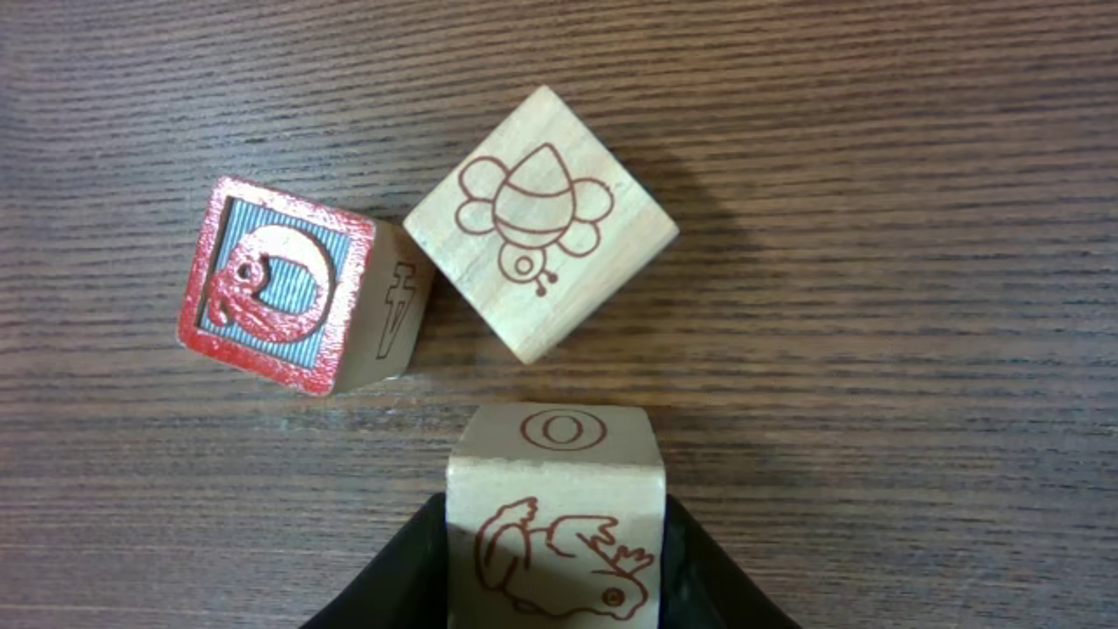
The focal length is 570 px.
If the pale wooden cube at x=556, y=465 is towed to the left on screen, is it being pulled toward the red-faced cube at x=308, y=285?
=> yes
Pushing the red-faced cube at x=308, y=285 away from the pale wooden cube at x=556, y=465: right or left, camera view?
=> left
